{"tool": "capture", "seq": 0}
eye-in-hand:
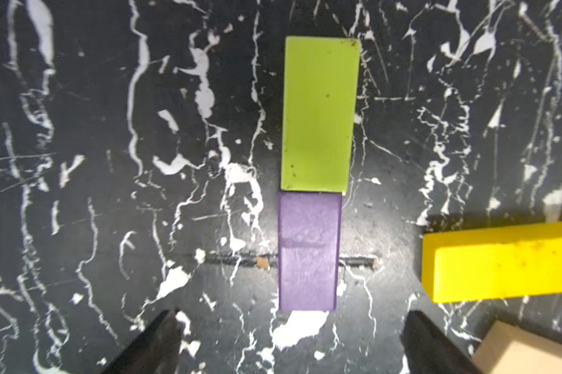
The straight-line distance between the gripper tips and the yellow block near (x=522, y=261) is 11.8 cm.
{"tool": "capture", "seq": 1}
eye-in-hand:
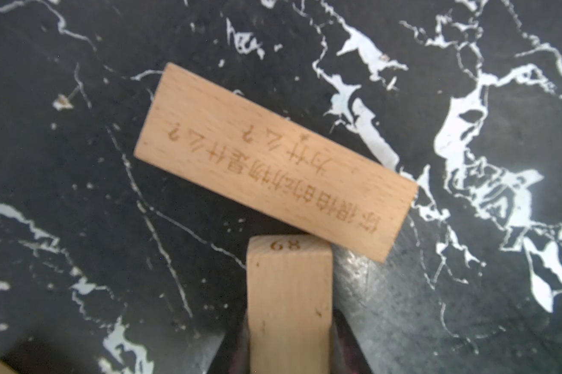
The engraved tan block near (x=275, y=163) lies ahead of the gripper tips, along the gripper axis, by 0.7 cm.
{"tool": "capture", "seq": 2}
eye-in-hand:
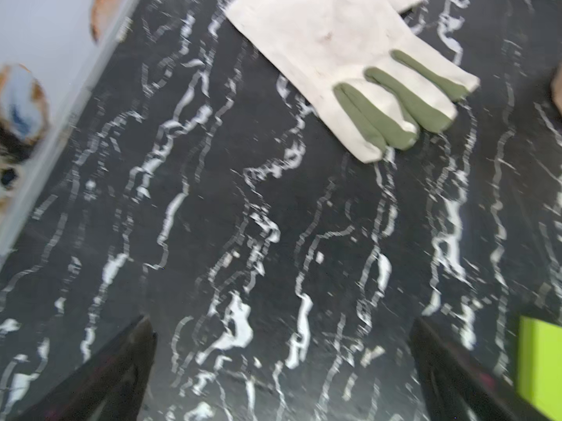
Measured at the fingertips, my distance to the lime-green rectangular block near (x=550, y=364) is 21.7 cm.
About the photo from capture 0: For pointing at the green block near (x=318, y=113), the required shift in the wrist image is up.
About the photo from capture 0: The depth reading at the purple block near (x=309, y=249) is 13.6 cm.
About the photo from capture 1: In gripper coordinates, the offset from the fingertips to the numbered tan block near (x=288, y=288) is 0.2 cm left, 2.3 cm up and 0.5 cm back.
